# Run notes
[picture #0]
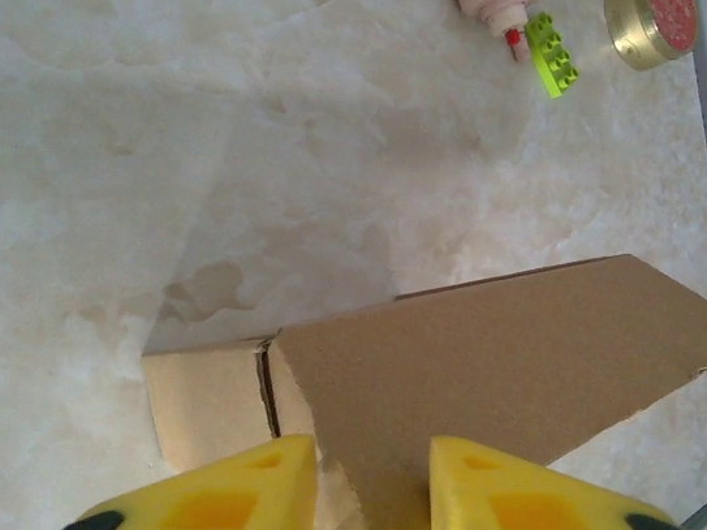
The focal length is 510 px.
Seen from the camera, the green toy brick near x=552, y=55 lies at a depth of 415 mm.
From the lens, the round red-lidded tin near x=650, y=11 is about 454 mm away.
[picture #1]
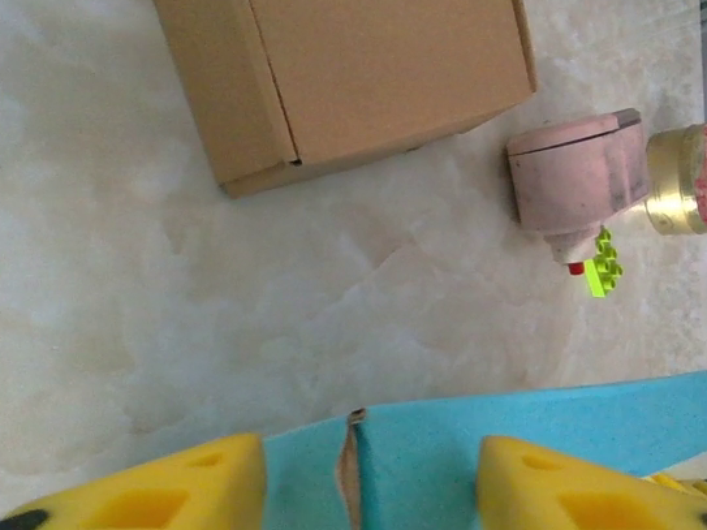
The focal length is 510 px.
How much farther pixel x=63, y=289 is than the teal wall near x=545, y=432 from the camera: 54 mm.
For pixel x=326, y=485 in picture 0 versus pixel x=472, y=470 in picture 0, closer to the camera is pixel x=472, y=470 in picture 0.
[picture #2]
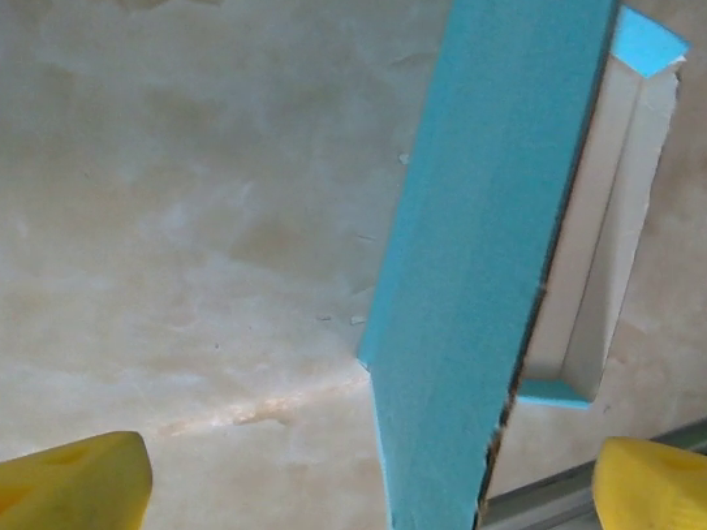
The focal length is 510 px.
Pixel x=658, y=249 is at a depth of 313 mm.
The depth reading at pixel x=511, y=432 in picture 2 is 290 mm.
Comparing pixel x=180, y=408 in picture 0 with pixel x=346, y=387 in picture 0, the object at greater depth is pixel x=180, y=408 in picture 0.
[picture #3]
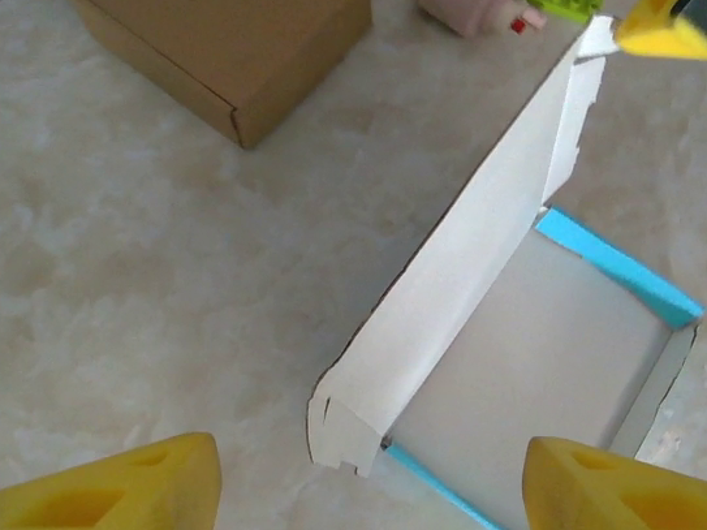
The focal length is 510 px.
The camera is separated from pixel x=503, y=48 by 419 mm.
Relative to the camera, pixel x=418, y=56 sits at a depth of 413 mm.
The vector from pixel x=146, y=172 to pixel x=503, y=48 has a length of 298 mm.
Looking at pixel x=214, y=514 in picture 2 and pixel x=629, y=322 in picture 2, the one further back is pixel x=629, y=322 in picture 2.
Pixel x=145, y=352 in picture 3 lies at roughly 342 mm from the camera.
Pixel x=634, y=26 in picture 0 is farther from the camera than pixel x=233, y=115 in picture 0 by 194 mm.
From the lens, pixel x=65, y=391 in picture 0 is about 220 mm away.
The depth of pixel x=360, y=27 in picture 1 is 176 mm.
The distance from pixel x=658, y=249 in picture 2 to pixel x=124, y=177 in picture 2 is 302 mm.
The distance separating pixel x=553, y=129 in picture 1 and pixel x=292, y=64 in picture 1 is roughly 175 mm.
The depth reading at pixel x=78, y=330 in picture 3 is 344 mm.
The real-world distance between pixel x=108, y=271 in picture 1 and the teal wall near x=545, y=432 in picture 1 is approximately 143 mm.
